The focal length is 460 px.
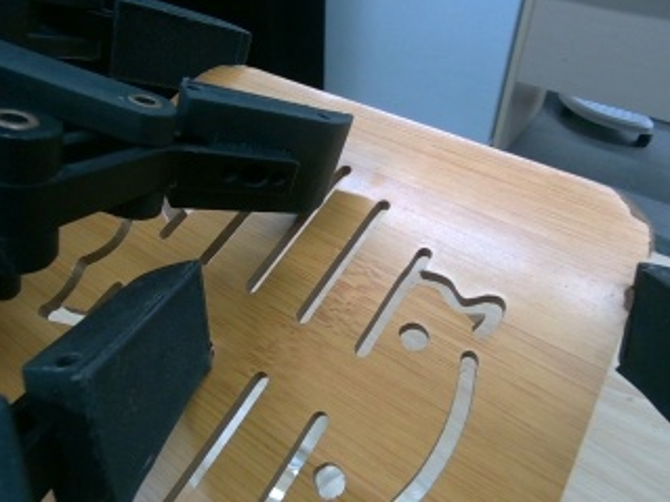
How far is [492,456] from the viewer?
0.072m

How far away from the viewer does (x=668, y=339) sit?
7.0 centimetres

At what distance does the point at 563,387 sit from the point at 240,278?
6.5 centimetres

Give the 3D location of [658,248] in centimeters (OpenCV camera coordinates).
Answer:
(98.1, -0.6, 130.0)

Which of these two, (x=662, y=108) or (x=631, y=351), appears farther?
(x=662, y=108)

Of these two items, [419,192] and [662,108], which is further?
[662,108]

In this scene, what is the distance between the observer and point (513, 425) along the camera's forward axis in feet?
0.242

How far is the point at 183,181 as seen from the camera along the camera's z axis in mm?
77

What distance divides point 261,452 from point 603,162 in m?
1.910

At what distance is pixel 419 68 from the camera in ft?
5.222

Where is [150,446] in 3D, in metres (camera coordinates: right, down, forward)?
(-0.026, 0.028, 0.067)

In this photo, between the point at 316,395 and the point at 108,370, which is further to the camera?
the point at 316,395

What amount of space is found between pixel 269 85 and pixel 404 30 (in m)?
1.583

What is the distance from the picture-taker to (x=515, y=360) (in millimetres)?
78

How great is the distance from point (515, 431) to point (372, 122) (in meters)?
0.075

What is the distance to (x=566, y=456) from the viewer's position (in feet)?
0.232

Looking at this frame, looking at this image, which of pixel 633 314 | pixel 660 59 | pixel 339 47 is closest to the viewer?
pixel 633 314

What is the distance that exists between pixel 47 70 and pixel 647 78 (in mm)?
1531

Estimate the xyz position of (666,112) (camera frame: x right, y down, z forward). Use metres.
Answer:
(0.950, -0.398, 1.222)

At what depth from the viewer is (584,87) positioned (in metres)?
1.321

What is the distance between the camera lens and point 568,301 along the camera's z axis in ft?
0.264

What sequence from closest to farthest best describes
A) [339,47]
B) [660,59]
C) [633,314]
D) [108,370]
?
1. [108,370]
2. [633,314]
3. [660,59]
4. [339,47]
